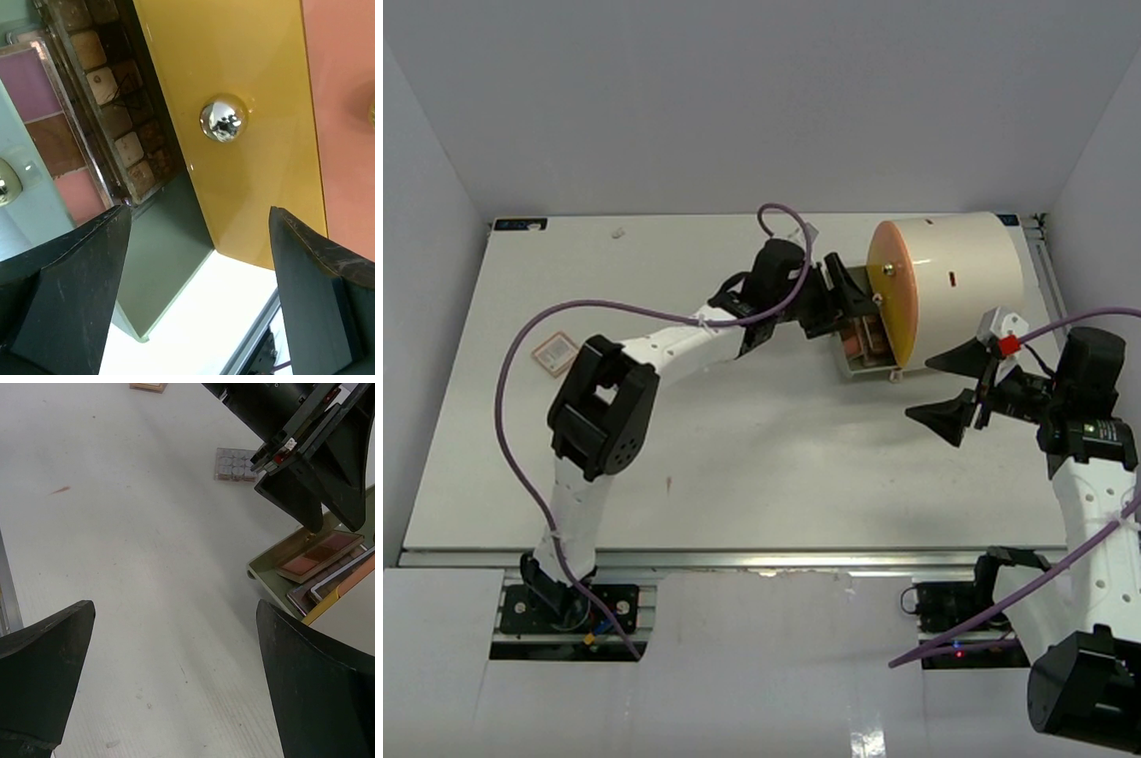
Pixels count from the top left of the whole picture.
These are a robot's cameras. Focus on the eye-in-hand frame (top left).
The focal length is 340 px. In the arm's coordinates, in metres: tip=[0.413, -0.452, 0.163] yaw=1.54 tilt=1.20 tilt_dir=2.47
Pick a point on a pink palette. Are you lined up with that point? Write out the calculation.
Pink palette: at (49, 130)
Where the gripper would land, going straight down: (89, 201)
Error right in the image ≈ -0.023 m
Error up in the image ≈ 0.039 m
Image right, in the arm's axes = (cos(yaw), sin(yaw)) = (cos(1.54), sin(1.54)) = (0.031, 1.000)
Image up, in the arm's axes = (-sin(yaw), cos(yaw)) = (-1.000, 0.031)
Move = error right * image right + error up * image up = -0.023 * (0.031, 1.000) + 0.039 * (-1.000, 0.031) = (-0.040, -0.022) m
New position = tip + move = (0.413, -0.452) + (-0.040, -0.022) = (0.373, -0.474) m
Length of the move = sqrt((-0.040)^2 + (-0.022)^2) = 0.046 m
Lined up (within 0.02 m)? 0.046 >= 0.02, so no
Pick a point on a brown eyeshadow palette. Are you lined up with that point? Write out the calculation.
Brown eyeshadow palette: at (113, 86)
Where the gripper would land, going straight down: (89, 201)
Error right in the image ≈ 0.016 m
Error up in the image ≈ 0.069 m
Image right, in the arm's axes = (cos(yaw), sin(yaw)) = (cos(1.54), sin(1.54)) = (0.031, 1.000)
Image up, in the arm's axes = (-sin(yaw), cos(yaw)) = (-1.000, 0.031)
Move = error right * image right + error up * image up = 0.016 * (0.031, 1.000) + 0.069 * (-1.000, 0.031) = (-0.069, 0.018) m
New position = tip + move = (0.413, -0.452) + (-0.069, 0.018) = (0.344, -0.434) m
Length of the move = sqrt((-0.069)^2 + 0.018^2) = 0.071 m
Lined up (within 0.02 m)? 0.071 >= 0.02, so no
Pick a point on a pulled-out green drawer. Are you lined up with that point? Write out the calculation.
Pulled-out green drawer: at (157, 249)
Where the gripper would land, going straight down: (89, 201)
Error right in the image ≈ 0.044 m
Error up in the image ≈ -0.035 m
Image right, in the arm's axes = (cos(yaw), sin(yaw)) = (cos(1.54), sin(1.54)) = (0.031, 1.000)
Image up, in the arm's axes = (-sin(yaw), cos(yaw)) = (-1.000, 0.031)
Move = error right * image right + error up * image up = 0.044 * (0.031, 1.000) + (-0.035) * (-1.000, 0.031) = (0.036, 0.043) m
New position = tip + move = (0.413, -0.452) + (0.036, 0.043) = (0.449, -0.409) m
Length of the move = sqrt(0.036^2 + 0.043^2) = 0.056 m
Lined up (within 0.02 m)? 0.056 >= 0.02, so no
